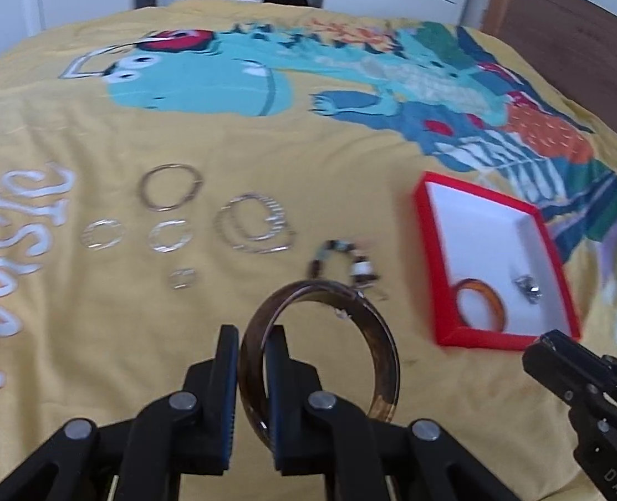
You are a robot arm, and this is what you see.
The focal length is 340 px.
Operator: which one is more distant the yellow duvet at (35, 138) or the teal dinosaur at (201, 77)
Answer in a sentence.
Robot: In terms of distance to the camera, between the yellow duvet at (35, 138) and the teal dinosaur at (201, 77) the larger belongs to the teal dinosaur.
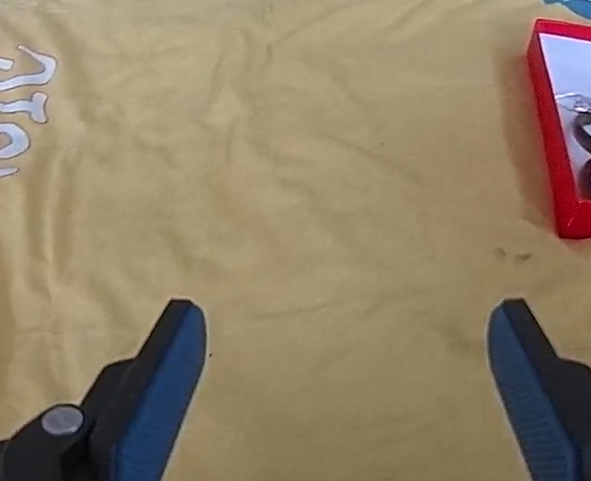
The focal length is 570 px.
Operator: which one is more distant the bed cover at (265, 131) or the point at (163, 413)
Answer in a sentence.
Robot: In terms of distance to the camera, between the bed cover at (265, 131) and the point at (163, 413) the larger belongs to the bed cover at (265, 131).
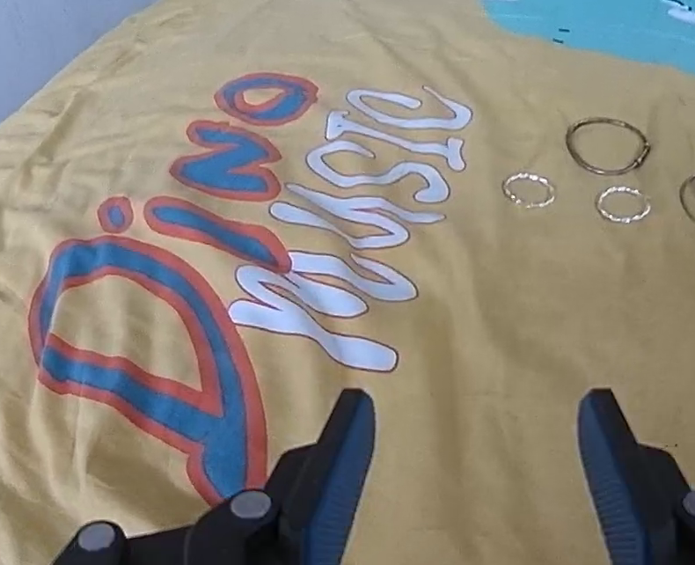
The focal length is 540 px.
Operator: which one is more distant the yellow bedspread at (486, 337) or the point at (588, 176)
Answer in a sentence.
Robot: In terms of distance to the camera, between the yellow bedspread at (486, 337) and the point at (588, 176) the larger belongs to the point at (588, 176).
